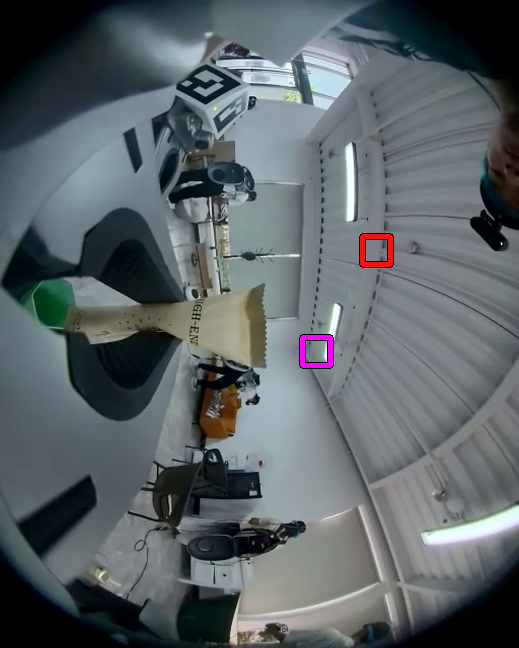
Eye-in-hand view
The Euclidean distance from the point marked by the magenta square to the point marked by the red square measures 2.93 metres.
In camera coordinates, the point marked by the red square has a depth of 1.60 metres.
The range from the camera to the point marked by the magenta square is 3.96 metres.
